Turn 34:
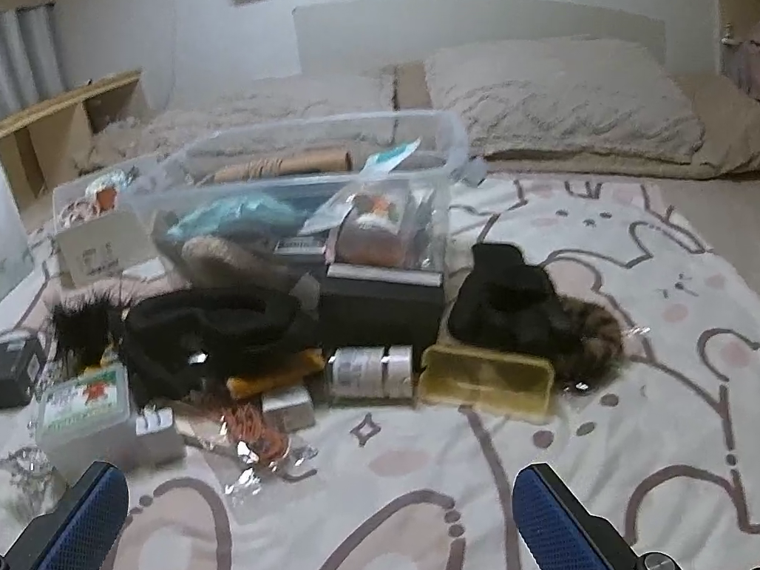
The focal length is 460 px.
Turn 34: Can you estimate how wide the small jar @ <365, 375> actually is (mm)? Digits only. 52
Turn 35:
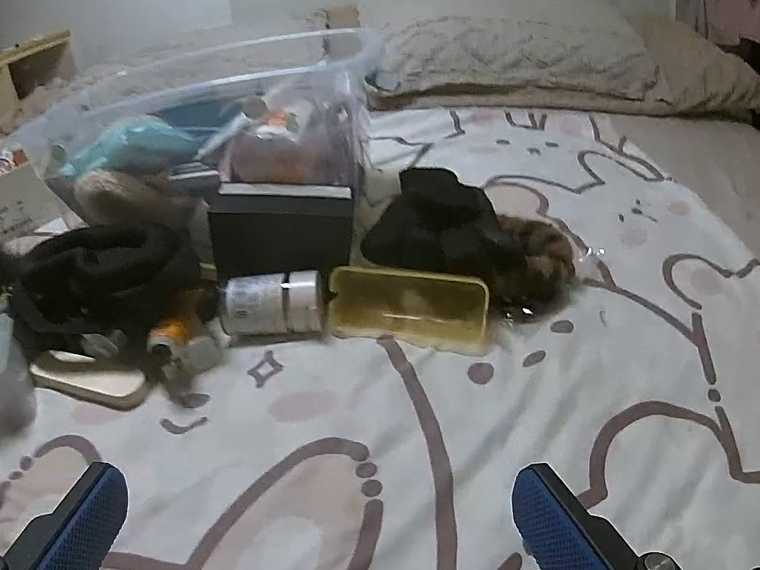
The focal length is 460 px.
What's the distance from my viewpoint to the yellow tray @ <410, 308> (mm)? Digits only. 356
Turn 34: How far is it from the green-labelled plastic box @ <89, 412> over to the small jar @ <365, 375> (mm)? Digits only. 257
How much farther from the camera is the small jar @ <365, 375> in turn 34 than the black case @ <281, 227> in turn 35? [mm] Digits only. 68
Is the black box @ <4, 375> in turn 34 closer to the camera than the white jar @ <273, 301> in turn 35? no
